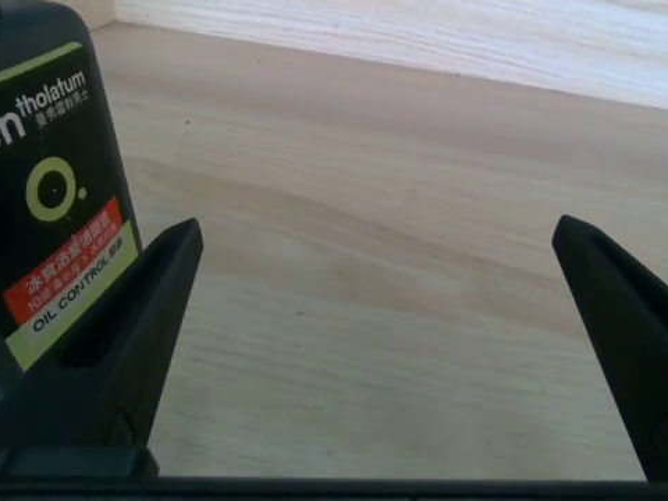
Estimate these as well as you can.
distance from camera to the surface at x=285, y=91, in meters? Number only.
0.327

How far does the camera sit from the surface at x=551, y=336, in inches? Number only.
6.9

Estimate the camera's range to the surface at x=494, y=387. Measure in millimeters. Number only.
155

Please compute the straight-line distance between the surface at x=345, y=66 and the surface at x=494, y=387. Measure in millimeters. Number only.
300

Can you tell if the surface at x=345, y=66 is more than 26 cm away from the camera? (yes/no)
Yes

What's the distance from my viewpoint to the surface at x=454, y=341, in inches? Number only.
6.7

